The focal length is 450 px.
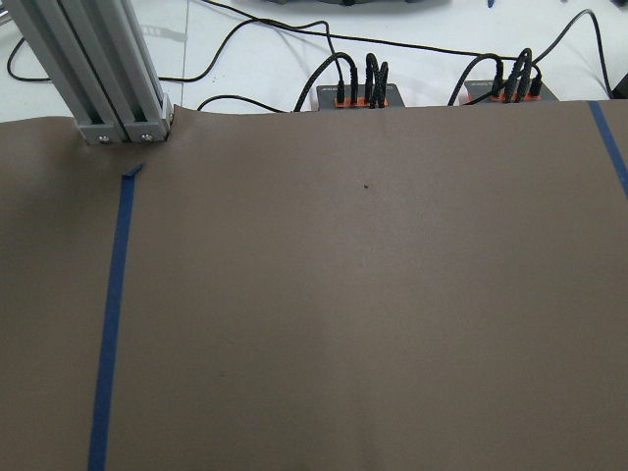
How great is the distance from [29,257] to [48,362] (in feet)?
0.263

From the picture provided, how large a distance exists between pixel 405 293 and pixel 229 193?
15.4 centimetres

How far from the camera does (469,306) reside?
32.0 centimetres

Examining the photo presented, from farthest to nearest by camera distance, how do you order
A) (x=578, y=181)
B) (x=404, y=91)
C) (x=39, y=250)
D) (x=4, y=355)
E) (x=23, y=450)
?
1. (x=404, y=91)
2. (x=578, y=181)
3. (x=39, y=250)
4. (x=4, y=355)
5. (x=23, y=450)

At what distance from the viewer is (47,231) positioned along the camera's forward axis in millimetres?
333

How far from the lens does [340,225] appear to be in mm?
345

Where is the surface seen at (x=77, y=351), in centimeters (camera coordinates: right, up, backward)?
(-15.6, -7.7, -29.6)

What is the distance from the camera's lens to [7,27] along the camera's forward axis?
0.574 meters

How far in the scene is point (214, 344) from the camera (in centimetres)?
30.2

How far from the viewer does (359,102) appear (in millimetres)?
492

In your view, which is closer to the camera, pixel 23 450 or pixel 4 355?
pixel 23 450

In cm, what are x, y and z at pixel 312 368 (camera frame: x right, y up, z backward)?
(-0.2, -8.8, -29.7)

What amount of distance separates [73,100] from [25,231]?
102mm

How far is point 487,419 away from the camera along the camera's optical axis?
0.287m

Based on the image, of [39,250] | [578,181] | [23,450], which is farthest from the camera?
[578,181]

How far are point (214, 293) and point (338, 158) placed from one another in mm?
148

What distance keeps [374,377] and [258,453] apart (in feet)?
0.281

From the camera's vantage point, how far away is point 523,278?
0.331m

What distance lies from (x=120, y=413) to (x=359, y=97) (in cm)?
37.9

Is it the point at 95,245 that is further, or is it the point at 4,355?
the point at 95,245

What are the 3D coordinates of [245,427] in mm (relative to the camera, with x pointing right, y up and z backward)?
(-43, -119, -280)

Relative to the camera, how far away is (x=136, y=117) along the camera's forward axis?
346 millimetres

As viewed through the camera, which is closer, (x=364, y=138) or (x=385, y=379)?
(x=385, y=379)
